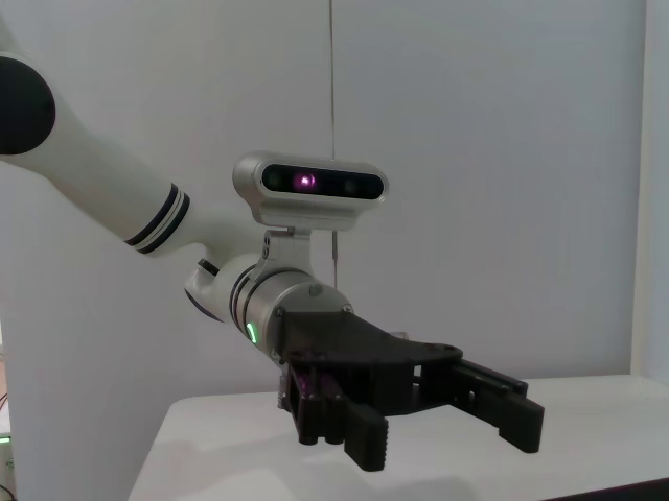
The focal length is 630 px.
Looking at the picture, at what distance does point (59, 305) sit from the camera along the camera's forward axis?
632 millimetres

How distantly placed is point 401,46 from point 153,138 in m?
0.263

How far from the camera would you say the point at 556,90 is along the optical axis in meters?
0.672

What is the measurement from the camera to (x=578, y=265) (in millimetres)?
709

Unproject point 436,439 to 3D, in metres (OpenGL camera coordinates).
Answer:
(0.083, -0.165, -0.556)

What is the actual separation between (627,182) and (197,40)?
18.86 inches

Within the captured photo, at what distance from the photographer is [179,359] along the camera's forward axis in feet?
2.148

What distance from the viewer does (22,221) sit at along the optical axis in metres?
0.614

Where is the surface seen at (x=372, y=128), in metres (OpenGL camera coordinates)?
(0.032, 0.127, -0.649)

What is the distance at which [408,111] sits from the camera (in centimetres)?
65.1

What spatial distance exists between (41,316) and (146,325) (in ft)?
0.330

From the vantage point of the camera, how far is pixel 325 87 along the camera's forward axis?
63.5 centimetres

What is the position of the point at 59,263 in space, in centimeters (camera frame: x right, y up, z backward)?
(-27.7, -1.1, -62.5)

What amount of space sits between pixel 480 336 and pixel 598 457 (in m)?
0.200

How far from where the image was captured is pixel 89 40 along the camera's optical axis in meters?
0.598

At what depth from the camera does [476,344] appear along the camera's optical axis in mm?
703

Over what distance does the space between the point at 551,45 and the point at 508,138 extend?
10.3 cm

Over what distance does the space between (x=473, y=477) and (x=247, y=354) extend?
0.273 metres
